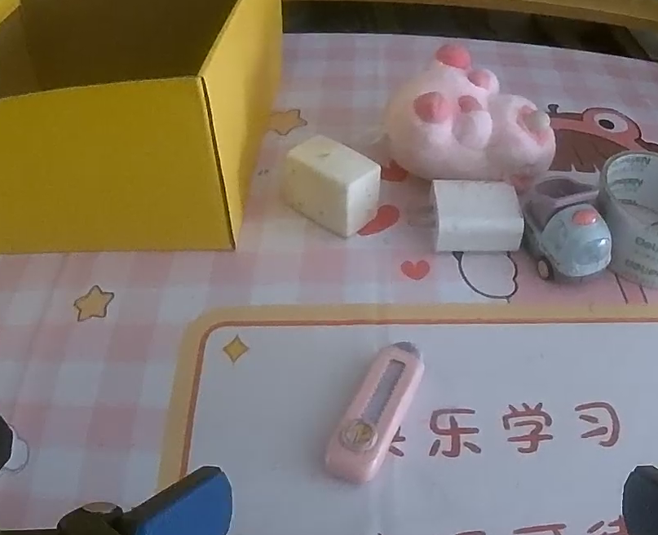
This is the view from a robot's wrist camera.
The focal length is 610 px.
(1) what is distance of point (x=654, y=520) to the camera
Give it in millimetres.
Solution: 101 millimetres.
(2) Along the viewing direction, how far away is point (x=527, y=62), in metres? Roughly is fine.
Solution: 0.52 metres.
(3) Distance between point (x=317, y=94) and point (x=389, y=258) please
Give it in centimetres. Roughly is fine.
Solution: 19 centimetres.
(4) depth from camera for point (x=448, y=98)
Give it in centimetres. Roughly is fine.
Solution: 35 centimetres.
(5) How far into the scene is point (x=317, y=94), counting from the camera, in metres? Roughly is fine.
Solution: 0.48 metres.
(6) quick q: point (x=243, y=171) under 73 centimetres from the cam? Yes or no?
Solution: Yes.
